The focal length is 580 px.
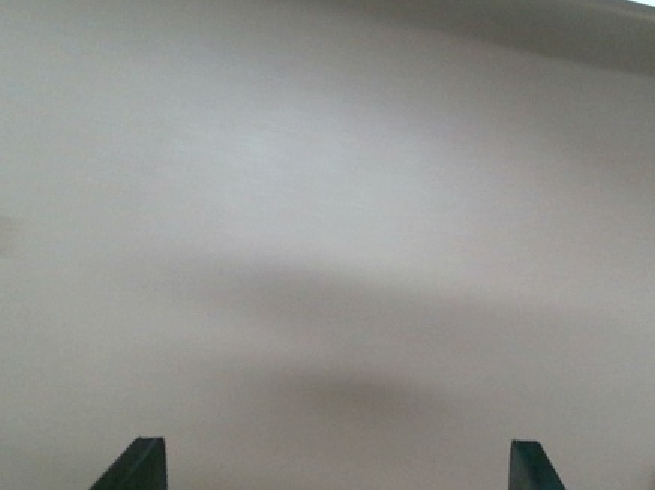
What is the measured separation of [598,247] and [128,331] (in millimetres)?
358

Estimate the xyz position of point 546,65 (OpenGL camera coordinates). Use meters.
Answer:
(0.166, 0.137, -0.425)

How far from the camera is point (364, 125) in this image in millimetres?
429

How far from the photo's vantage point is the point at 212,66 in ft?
1.41

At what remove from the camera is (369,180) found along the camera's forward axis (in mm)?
430

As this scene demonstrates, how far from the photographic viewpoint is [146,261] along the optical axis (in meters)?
0.44

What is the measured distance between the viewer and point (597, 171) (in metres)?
0.43

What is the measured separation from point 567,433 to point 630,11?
33.0 cm

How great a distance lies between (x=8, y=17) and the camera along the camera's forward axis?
430 millimetres

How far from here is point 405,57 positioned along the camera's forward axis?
426 mm

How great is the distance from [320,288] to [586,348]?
0.21 m

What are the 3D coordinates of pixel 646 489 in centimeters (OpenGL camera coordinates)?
(24.9, -19.1, -43.5)

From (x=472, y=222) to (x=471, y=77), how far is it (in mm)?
109

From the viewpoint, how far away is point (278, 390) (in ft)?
1.44

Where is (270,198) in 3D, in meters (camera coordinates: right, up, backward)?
(-0.041, 0.034, -0.432)

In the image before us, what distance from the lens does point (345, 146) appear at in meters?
0.43

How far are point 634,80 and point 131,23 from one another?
1.245ft

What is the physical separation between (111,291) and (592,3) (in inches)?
16.57
